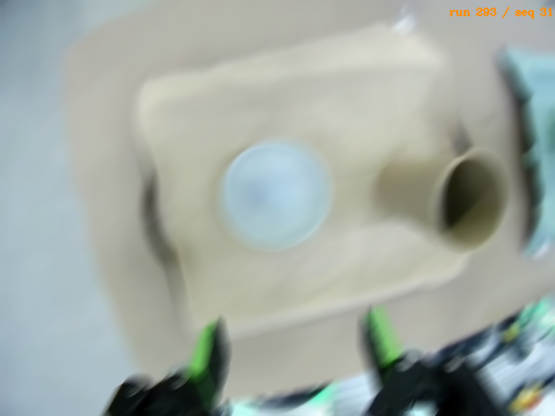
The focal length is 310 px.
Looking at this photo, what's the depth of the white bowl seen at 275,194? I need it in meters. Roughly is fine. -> 0.37 m.
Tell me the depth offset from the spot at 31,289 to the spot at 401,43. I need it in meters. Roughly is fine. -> -0.52 m.
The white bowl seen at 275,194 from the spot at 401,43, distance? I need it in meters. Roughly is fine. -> 0.30 m.
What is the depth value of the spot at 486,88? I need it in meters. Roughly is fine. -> 0.42 m.
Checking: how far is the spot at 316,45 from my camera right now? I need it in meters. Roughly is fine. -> 0.37 m.
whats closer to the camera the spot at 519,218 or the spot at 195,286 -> The spot at 195,286.
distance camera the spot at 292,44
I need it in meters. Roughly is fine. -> 0.37 m.
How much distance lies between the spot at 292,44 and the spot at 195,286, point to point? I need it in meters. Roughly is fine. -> 0.34 m.
